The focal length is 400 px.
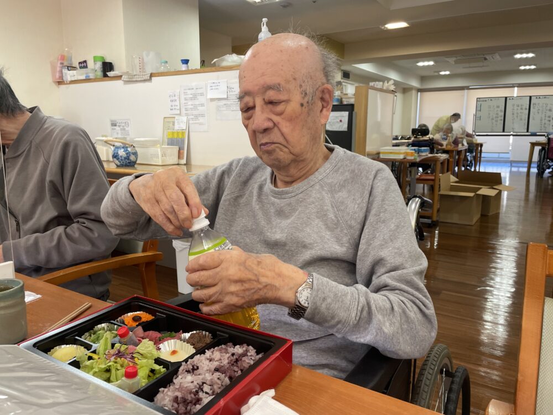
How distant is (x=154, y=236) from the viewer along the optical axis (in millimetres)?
1130

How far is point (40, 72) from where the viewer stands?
12.9 ft

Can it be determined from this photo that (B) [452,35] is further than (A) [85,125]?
Yes

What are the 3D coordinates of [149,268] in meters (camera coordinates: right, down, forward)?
(-0.49, 0.23, 1.55)

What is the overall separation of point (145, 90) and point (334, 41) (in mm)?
6239

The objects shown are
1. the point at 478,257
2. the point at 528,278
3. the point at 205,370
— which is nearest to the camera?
the point at 205,370

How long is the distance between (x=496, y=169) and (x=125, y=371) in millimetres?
13318

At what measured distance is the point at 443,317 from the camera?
98.7 inches

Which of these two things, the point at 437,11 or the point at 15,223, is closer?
the point at 15,223

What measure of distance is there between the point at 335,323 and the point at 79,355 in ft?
1.39

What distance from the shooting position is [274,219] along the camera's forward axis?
3.44 feet

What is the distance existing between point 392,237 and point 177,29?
4.46m

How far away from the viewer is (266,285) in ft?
2.32

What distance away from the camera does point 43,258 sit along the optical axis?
4.31 ft

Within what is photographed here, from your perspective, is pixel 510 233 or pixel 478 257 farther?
pixel 510 233

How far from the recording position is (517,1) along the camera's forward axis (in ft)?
18.4

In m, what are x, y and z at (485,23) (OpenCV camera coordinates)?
(3.77, -3.32, 7.23)

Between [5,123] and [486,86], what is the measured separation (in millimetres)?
15526

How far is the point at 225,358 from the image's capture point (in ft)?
1.94

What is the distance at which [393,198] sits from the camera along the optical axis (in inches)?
36.9

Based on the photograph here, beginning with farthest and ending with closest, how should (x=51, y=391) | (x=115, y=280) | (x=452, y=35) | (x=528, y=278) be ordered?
(x=452, y=35) → (x=115, y=280) → (x=528, y=278) → (x=51, y=391)

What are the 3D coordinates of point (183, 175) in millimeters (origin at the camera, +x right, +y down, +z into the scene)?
(-199, -68, 856)

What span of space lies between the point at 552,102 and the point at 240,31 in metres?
11.1
